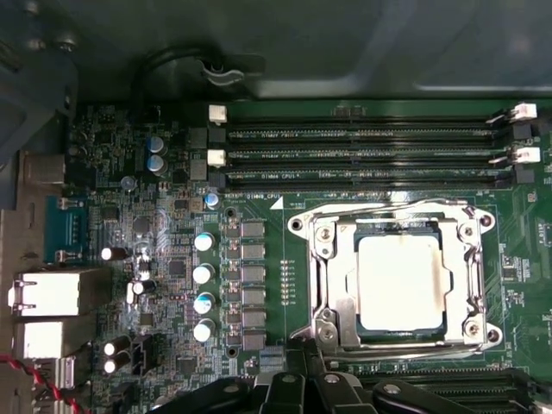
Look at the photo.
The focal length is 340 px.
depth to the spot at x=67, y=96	13cm
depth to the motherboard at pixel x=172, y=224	17cm
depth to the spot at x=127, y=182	17cm
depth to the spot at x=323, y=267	16cm
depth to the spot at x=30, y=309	13cm
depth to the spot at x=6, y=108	10cm
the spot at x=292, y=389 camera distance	10cm
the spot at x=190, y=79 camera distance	15cm
